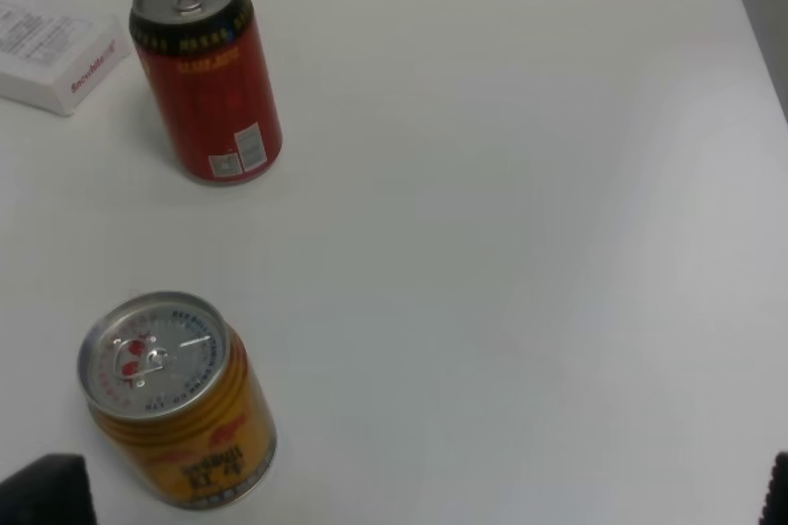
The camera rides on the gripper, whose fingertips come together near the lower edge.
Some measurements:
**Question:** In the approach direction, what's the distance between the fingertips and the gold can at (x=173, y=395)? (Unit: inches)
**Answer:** 6.5 in more.

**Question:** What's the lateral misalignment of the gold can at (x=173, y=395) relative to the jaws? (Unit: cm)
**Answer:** Around 9.2 cm left.

